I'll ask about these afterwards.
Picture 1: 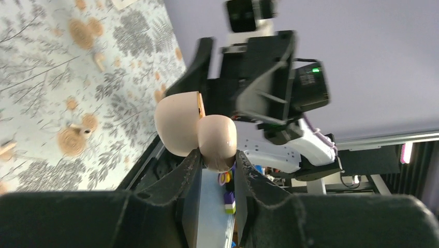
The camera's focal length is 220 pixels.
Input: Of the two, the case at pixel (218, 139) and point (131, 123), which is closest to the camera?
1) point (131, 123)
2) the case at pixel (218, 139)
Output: 2
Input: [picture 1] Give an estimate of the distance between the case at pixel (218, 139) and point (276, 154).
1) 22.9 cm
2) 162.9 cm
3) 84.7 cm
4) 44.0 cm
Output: 4
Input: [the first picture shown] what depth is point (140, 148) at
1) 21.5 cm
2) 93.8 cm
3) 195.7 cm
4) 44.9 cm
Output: 4
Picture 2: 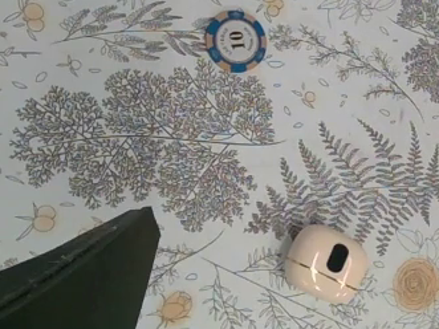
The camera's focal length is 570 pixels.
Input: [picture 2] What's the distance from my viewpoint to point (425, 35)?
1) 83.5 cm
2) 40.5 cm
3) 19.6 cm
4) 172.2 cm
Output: 2
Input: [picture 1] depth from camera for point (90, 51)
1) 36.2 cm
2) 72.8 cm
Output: 1
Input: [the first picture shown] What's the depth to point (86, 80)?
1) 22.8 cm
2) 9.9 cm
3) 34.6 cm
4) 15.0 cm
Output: 3
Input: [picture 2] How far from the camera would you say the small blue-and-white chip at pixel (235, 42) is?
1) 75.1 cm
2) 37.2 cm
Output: 2
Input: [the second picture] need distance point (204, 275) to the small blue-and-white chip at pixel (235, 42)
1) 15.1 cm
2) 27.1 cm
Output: 1
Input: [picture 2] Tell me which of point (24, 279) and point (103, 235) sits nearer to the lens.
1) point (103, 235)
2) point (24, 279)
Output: 2
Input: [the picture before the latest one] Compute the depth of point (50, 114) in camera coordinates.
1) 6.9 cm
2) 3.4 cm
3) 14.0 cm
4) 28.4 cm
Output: 4
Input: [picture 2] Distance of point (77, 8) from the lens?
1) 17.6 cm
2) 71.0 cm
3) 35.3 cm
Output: 3
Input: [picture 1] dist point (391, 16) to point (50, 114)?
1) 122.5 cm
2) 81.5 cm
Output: 2
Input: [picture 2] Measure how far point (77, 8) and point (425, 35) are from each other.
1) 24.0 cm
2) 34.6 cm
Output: 1
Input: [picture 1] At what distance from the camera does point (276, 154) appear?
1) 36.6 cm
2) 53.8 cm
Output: 2
